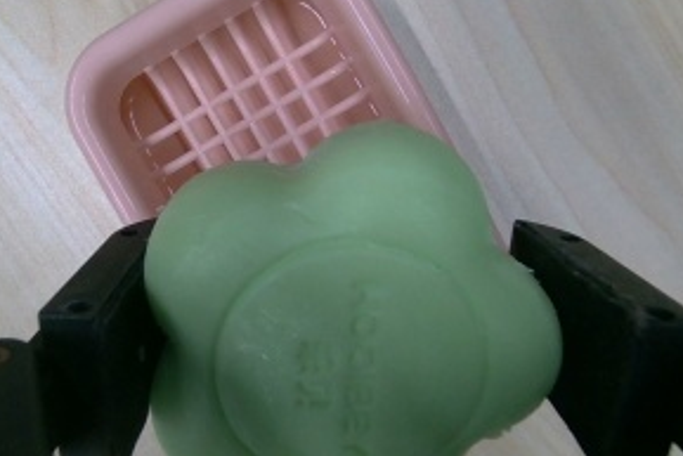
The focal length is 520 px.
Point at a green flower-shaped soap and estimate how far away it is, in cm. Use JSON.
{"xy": [362, 353], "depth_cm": 6.6}
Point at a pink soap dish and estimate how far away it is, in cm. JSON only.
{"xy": [258, 64], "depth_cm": 14.8}
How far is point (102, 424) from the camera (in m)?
0.066
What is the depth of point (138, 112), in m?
0.147
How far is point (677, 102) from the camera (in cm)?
16.0
